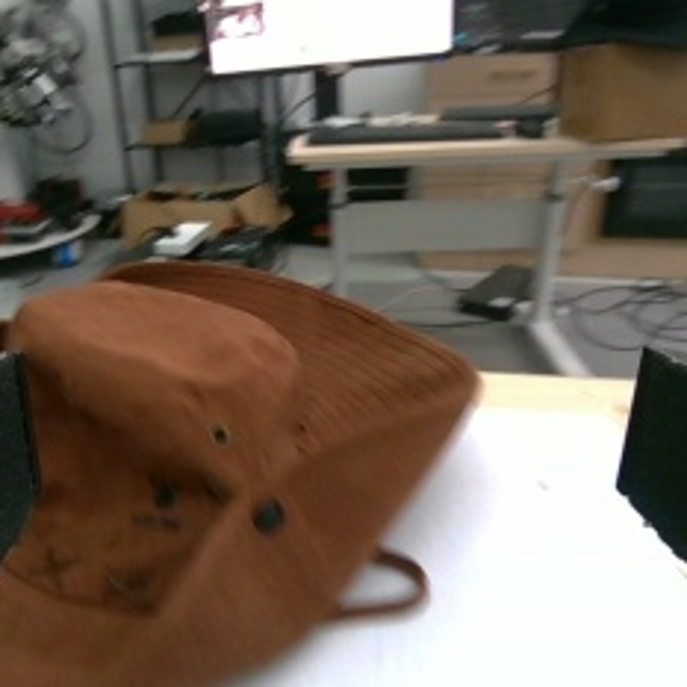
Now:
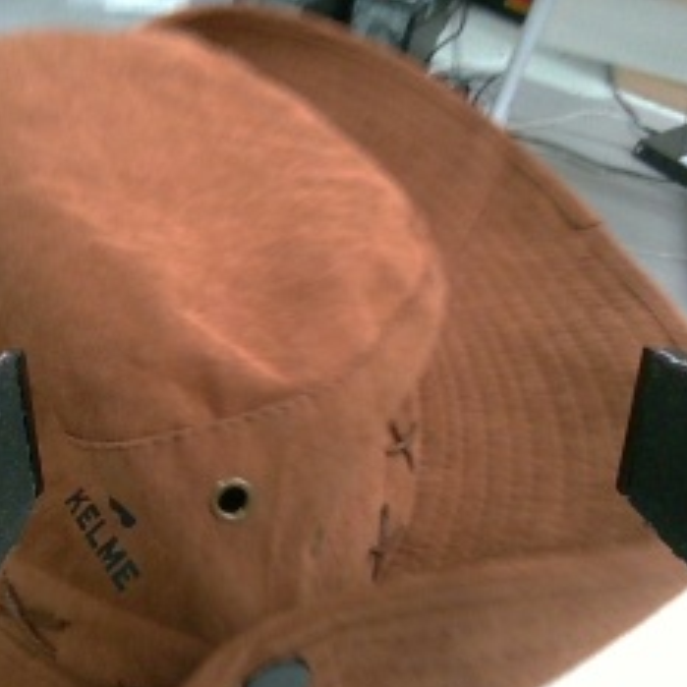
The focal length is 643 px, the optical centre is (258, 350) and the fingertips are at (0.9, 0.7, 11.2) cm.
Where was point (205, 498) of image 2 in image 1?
[208, 437]
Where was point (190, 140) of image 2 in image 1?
[140, 320]
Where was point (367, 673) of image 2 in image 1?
[309, 503]
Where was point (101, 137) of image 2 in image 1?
[98, 325]
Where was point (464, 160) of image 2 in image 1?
[297, 311]
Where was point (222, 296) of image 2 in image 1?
[185, 362]
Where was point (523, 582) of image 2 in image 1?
[364, 437]
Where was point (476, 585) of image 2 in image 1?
[346, 446]
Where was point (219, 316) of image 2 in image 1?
[187, 368]
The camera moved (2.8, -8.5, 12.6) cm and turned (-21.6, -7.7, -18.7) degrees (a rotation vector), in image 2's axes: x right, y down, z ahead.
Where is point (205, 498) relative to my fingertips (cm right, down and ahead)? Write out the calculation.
Match in image 1: (208, 437)
Lens distortion: small
Without the rotation = (208, 437) rotated by (21.6, 7.7, 18.7) degrees = (308, 188)
Parallax in y = 188 - 498 = -310 px
Pixels from centre = 188 - 350 = -162 px
Depth = (focal length · move down - pixels from centre · move ahead) / parallax = (643 · (-8.5) - (-162) · 12.6) / (-310) = (-5465.5 - (-2041.2)) / (-310) = -3424.3 / (-310) = 11.0 cm
Right of the camera = (x - centre x) · depth / focal length = (205 - 258) · 11.0 / 643 = -0.9 cm
Down from the camera = (y - centre y) · depth / focal length = (498 - 350) · 11.0 / 643 = 2.5 cm
From the fingertips = (right, down, depth) - fingertips = (-0.9, 2.5, 11.0) - (0.9, 0.7, 11.2) = (-1.8, 1.8, -0.2) cm
If I closed now, would that point be between the fingertips? maybe
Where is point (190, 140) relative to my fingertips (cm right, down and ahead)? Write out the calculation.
Match in image 1: (140, 320)
Lens distortion: small
Without the rotation = (140, 320) rotated by (21.6, 7.7, 18.7) degrees = (279, 40)
Parallax in y = 40 - 140 = -100 px
Pixels from centre = 40 - 350 = -310 px
Depth = (focal length · move down - pixels from centre · move ahead) / parallax = (643 · (-8.5) - (-310) · 12.6) / (-100) = (-5465.5 - (-3906)) / (-100) = -1559.5 / (-100) = 15.6 cm
Right of the camera = (x - centre x) · depth / focal length = (190 - 258) · 15.6 / 643 = -1.6 cm
Down from the camera = (y - centre y) · depth / focal length = (140 - 350) · 15.6 / 643 = -5.1 cm
From the fingertips = (right, down, depth) - fingertips = (-1.6, -5.1, 15.6) - (0.9, 0.7, 11.2) = (-2.5, -5.8, 4.4) cm
If I closed now, would that point be between the fingertips? no
